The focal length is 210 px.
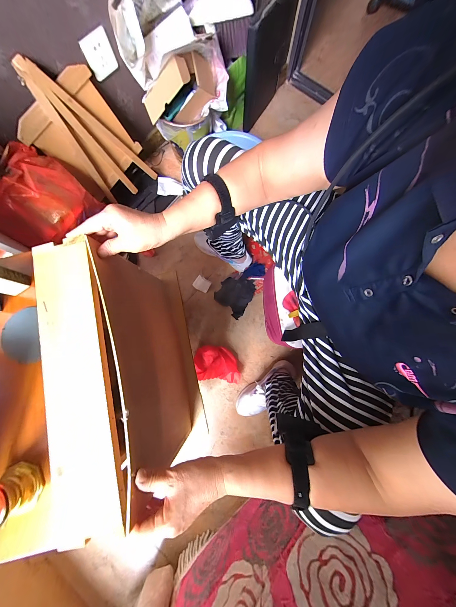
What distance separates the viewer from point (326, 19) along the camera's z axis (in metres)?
1.097

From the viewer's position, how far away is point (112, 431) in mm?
267

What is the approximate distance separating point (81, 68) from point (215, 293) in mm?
777

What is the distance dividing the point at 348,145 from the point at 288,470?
38.7 cm

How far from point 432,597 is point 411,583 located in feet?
0.079

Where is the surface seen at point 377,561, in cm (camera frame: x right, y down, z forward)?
(25.6, 44.5, 36.0)

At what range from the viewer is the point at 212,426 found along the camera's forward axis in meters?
0.753

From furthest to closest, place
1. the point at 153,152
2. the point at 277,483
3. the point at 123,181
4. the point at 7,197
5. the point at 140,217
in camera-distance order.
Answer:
the point at 153,152 > the point at 123,181 > the point at 7,197 > the point at 140,217 > the point at 277,483

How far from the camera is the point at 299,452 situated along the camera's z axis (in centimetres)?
28.1

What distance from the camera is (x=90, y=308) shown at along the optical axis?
311mm

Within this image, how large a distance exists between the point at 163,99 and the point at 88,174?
1.138 feet

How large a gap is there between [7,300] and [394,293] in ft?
1.772

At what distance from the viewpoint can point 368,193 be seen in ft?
0.679

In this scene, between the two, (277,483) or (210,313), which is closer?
(277,483)

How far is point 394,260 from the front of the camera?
20.2 cm

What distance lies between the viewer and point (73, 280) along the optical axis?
30.5 cm

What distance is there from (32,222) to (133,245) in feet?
1.703

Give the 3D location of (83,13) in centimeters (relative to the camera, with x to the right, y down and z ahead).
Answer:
(-38.5, -77.5, 55.9)

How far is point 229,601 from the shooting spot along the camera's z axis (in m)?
0.439

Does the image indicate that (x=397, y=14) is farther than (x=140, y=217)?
Yes

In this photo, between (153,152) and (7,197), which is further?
(153,152)

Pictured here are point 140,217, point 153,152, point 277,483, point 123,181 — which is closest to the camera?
point 277,483

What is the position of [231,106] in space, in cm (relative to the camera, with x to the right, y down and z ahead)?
(1.7, -85.7, 91.1)
